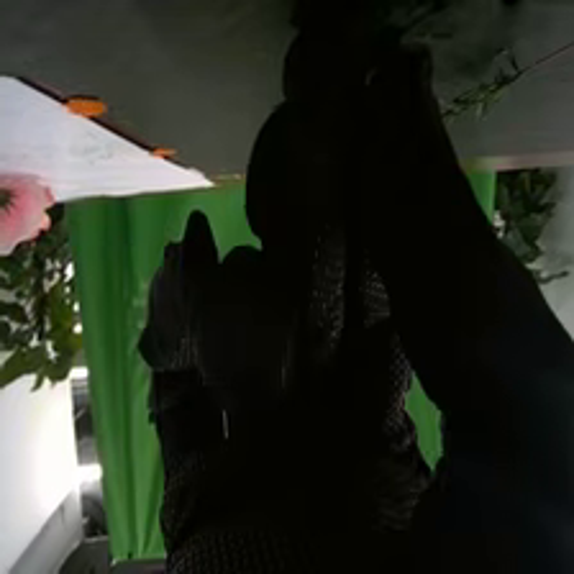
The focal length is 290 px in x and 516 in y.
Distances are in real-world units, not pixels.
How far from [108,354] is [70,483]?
2702 millimetres

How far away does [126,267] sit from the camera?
4.328 feet

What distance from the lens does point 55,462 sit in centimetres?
298.7

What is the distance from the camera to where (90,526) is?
337.1 centimetres

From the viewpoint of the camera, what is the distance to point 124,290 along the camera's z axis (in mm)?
1323

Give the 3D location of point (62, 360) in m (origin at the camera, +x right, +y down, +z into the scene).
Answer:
(-1.985, 0.369, 2.508)

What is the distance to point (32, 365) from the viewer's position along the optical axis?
7.880 feet

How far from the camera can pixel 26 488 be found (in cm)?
266.6

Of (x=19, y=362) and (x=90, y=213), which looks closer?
(x=90, y=213)

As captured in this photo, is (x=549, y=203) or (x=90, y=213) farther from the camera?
(x=549, y=203)

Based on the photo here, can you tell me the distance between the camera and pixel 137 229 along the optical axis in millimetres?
1301

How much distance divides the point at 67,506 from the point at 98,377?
267.0 centimetres

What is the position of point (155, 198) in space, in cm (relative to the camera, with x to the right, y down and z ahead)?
(-60.6, -21.9, 129.7)

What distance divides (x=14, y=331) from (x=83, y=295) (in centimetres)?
174.8

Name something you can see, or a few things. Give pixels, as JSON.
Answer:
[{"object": "pink flower", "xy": [21, 208]}, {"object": "leafy sprig", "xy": [477, 98]}]

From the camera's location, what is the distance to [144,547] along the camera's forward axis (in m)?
1.44

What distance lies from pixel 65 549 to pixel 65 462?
52.5cm

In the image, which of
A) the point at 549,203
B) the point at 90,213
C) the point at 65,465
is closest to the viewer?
the point at 90,213
